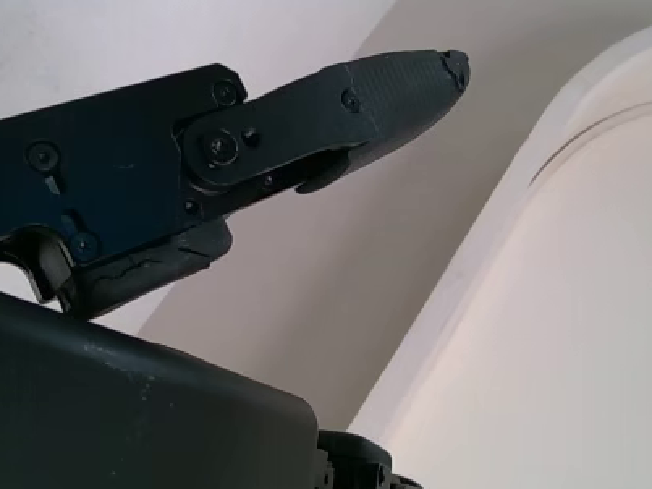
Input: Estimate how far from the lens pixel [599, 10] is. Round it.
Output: Roughly 111 cm.
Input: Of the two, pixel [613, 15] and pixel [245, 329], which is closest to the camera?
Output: Closer: pixel [245, 329]
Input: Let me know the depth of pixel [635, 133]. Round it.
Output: Looks like 106 cm.
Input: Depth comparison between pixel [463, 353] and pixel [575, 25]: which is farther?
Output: I'd go with pixel [575, 25].
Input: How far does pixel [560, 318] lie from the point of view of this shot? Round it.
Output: 90 cm from the camera.
